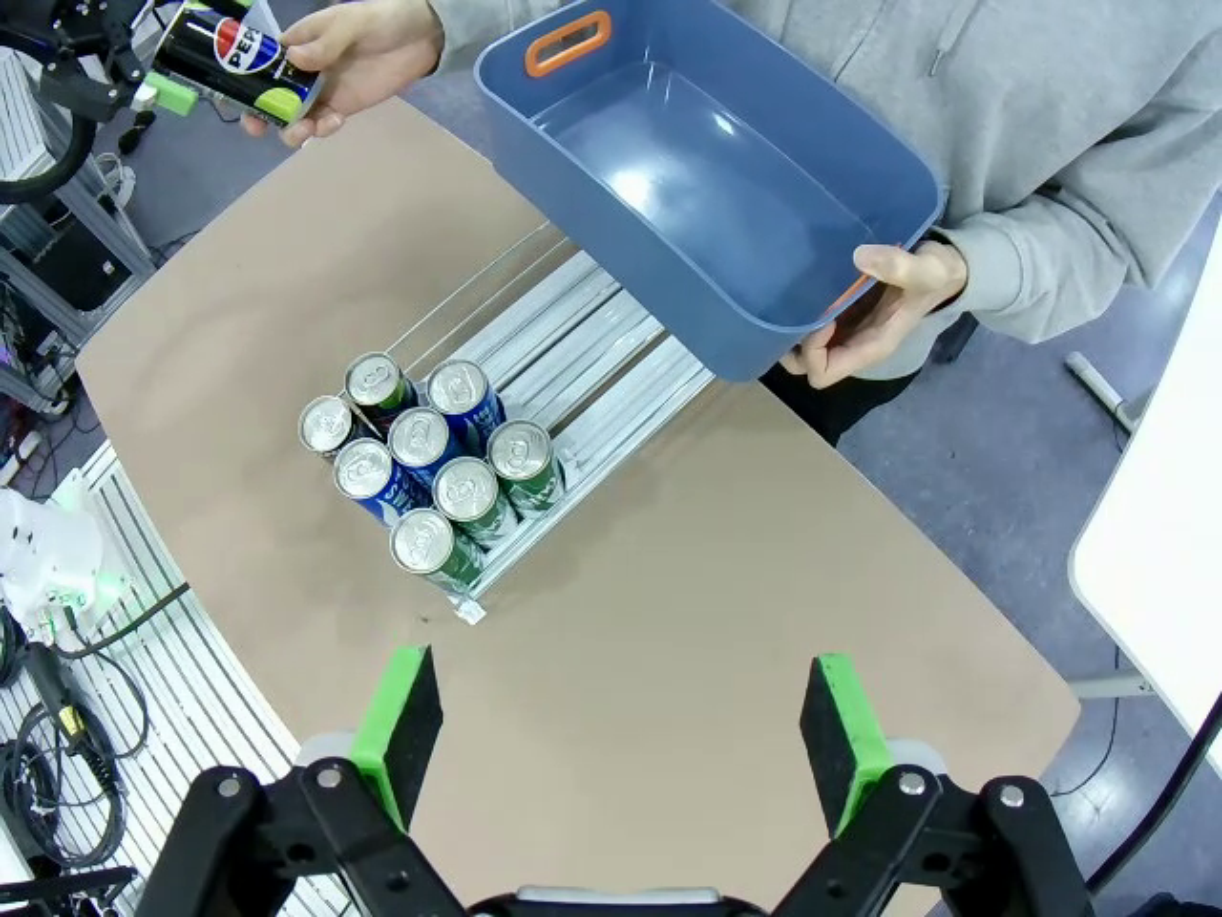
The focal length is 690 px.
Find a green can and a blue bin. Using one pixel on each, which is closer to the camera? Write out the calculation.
Green can: at (527, 469), depth: about 53.0 cm
Blue bin: at (711, 170), depth: about 48.1 cm
Depths: 48.1 < 53.0
Closer: blue bin
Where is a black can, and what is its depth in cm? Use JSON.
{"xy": [226, 58], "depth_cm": 31.9}
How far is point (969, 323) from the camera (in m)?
1.486
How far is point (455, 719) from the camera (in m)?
0.610
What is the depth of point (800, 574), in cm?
64.1
